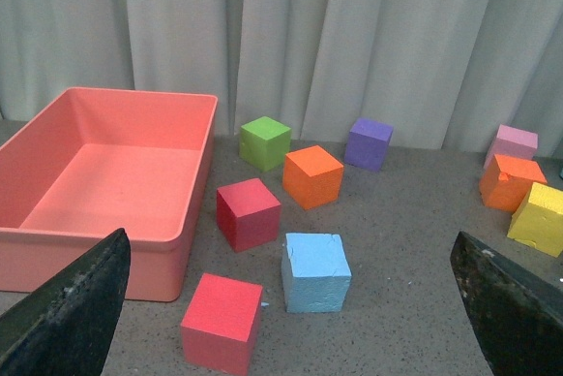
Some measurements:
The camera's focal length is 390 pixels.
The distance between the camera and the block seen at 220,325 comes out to 13.0 inches.
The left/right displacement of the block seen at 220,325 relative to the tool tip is 1.5 inches to the left.
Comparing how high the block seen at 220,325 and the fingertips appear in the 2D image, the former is lower.
